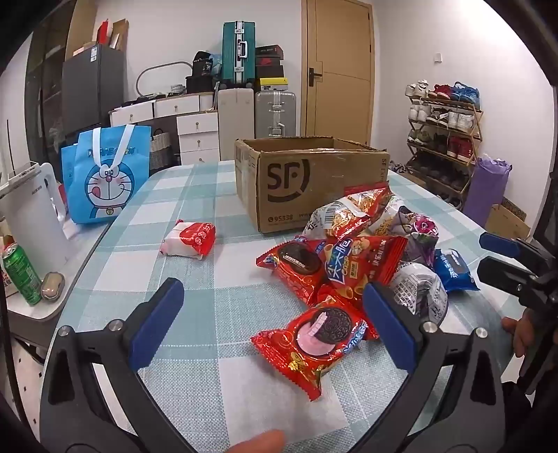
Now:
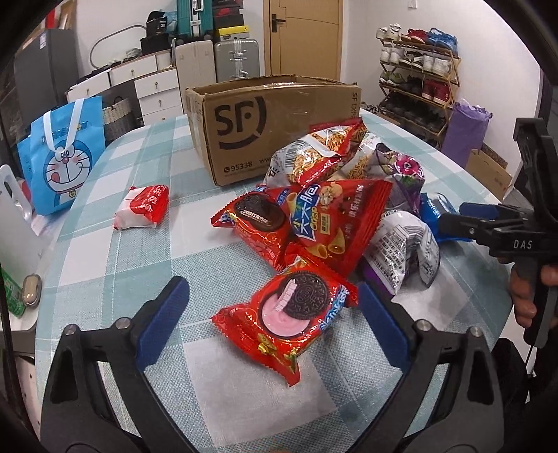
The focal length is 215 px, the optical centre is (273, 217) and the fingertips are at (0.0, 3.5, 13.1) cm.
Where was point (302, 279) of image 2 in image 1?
[331, 313]
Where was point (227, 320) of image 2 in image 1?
[265, 341]
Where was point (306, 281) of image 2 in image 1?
[335, 314]
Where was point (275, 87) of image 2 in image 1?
[318, 152]
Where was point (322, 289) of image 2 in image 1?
[347, 321]
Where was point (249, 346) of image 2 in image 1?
[281, 364]
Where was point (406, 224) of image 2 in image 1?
[418, 273]
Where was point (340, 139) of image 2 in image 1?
[370, 203]
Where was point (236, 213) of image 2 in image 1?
[279, 257]
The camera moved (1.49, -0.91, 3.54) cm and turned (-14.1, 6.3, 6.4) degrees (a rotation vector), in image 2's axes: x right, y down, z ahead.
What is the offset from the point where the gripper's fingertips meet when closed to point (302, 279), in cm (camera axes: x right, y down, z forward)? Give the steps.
Same point in image 1: (331, 313)
Lens distortion: too large to triangulate
Depth ≈ 13.0 cm
Right of the camera ≈ 1.8 cm
Down from the camera ≈ 3.9 cm
From the fingertips = (right, down, depth) − fingertips = (1.8, 3.9, 13.0) − (0.0, 3.5, 13.1) = (1.8, 0.4, -0.1) cm
Is that point where the fingertips would close? yes
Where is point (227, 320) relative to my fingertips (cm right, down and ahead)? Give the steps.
Same point in image 1: (265, 341)
Lens distortion: too large to triangulate
Depth ≈ 12.5 cm
Right of the camera ≈ -2.9 cm
Down from the camera ≈ 6.6 cm
From the fingertips = (right, down, depth) − fingertips = (-2.9, 6.6, 12.5) − (0.0, 3.5, 13.1) = (-2.9, 3.1, -0.6) cm
Is that point where the fingertips would close? no
